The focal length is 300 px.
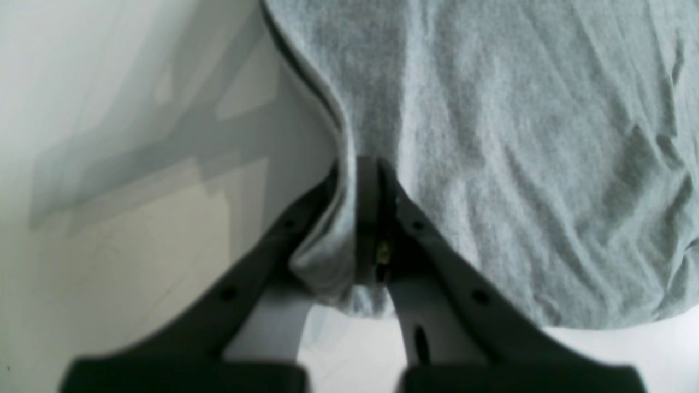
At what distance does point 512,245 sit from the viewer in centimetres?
13.7

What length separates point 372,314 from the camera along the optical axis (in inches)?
4.18

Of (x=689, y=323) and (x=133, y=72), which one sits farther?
(x=689, y=323)

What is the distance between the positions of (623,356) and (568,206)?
8.0 centimetres

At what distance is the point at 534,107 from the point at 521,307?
0.103 meters

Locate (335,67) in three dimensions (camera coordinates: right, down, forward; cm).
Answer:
(-0.8, -5.5, 12.4)

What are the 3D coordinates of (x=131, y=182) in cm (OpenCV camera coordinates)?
(-7.3, -0.6, 9.6)

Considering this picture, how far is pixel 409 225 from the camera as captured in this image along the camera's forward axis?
85mm

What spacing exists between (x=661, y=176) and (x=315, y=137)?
0.697 ft

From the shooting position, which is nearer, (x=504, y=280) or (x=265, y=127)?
(x=265, y=127)

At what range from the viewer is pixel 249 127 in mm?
109

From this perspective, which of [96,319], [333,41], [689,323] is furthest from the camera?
[689,323]

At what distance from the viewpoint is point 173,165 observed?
10.0 centimetres

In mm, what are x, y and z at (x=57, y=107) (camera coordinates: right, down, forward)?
(-96, -30, 94)

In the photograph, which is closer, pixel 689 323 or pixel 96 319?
pixel 96 319

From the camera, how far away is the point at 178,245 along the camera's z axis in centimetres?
9.6

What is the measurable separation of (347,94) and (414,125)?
0.032 metres

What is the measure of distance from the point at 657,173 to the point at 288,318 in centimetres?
23.1

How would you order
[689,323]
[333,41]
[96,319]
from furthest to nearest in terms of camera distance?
[689,323] → [333,41] → [96,319]

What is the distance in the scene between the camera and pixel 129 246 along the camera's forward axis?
9.2cm

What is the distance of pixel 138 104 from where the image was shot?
0.329 ft

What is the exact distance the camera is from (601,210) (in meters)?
0.160

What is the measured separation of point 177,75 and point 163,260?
0.065 m
